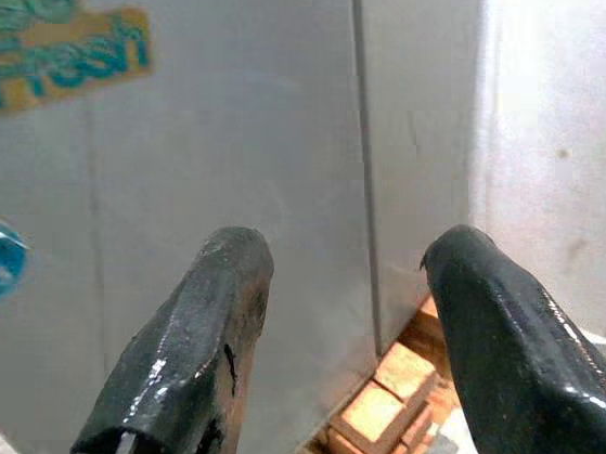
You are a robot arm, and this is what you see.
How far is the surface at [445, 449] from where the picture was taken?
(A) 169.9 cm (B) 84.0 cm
B
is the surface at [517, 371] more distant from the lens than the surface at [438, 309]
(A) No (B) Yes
A
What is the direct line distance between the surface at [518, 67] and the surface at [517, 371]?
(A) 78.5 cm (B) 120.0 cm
A
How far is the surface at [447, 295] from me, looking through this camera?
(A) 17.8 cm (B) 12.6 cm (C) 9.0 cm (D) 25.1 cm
C
